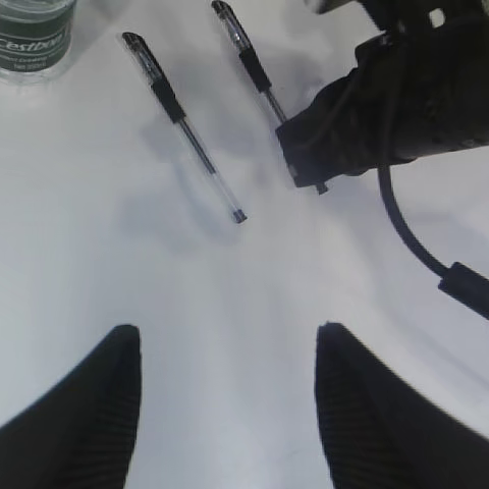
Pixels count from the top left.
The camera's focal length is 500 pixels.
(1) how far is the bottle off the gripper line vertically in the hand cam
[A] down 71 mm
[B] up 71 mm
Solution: [B]
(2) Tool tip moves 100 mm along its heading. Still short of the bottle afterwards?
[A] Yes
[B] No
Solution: [A]
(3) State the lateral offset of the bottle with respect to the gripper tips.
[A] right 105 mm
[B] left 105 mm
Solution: [B]
